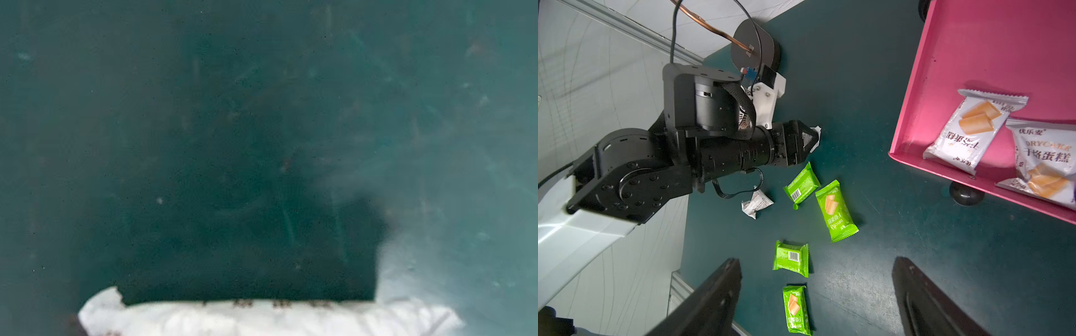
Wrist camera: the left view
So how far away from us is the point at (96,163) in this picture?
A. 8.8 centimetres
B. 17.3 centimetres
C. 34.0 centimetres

A

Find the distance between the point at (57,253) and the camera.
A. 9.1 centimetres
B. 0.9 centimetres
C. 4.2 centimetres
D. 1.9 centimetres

A

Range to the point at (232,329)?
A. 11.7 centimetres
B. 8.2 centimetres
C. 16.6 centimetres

B

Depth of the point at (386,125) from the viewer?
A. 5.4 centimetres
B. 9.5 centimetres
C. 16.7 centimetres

B

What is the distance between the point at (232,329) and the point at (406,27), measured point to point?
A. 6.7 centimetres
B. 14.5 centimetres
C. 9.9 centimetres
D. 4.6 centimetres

A

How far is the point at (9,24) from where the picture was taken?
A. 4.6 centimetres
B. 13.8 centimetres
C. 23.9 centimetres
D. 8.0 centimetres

D

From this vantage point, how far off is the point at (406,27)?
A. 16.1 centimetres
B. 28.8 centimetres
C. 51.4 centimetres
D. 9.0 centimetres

D

